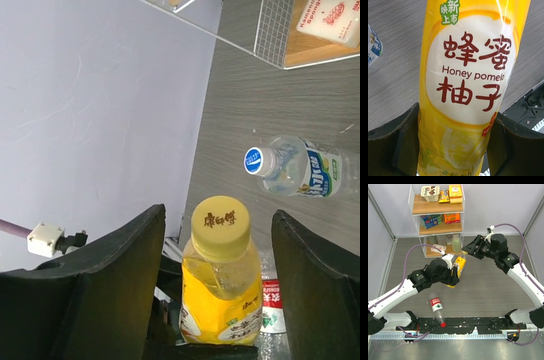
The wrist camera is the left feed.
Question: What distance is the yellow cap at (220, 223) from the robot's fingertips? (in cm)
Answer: Straight-line range from the fingertips to the yellow cap at (220, 223): 0.7 centimetres.

